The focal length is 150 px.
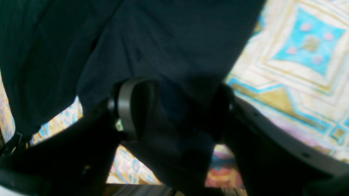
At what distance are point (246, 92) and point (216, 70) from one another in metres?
0.024

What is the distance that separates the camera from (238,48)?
0.303ft

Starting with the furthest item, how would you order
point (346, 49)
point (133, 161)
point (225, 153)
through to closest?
point (133, 161)
point (225, 153)
point (346, 49)

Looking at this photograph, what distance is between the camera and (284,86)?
0.085 meters

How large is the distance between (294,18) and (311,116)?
0.054 metres

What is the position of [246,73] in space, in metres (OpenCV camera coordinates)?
(0.045, -0.015, 0.094)

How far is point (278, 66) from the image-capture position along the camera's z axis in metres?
0.085

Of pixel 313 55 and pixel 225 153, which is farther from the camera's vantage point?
pixel 225 153

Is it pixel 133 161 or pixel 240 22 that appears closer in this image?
pixel 240 22

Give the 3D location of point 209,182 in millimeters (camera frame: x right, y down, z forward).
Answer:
(29, 71, 125)

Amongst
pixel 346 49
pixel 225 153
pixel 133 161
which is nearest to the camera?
pixel 346 49

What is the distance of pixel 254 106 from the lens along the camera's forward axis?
9.5 centimetres

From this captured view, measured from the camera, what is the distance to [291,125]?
0.088 meters

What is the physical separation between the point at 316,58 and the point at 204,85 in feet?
0.200

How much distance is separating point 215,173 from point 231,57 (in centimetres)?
9.1

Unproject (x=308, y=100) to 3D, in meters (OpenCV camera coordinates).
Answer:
(0.074, 0.001, 0.082)

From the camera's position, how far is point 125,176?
0.178 metres

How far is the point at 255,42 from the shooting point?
0.087 metres

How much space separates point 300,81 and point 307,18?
3.3 centimetres

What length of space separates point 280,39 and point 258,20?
1.6 cm

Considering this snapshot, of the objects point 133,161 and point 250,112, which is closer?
point 250,112

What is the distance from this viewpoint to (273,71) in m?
0.086

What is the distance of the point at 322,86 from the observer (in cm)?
7.7
